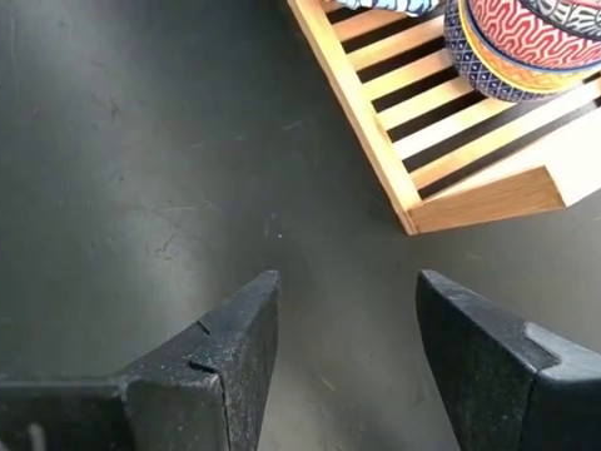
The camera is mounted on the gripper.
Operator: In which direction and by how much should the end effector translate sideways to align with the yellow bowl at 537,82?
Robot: right: 12.5 centimeters
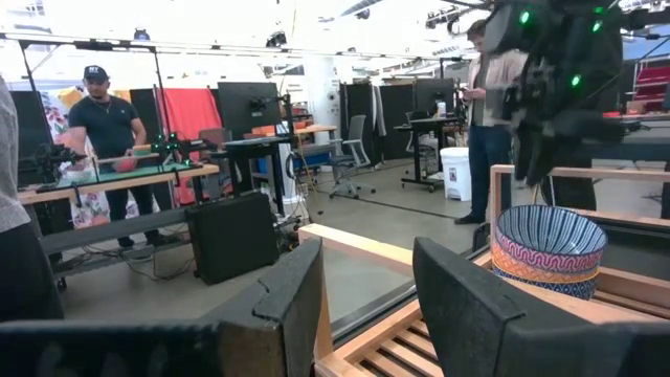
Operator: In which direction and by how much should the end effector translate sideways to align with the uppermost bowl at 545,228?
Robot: right: 27.4 centimeters
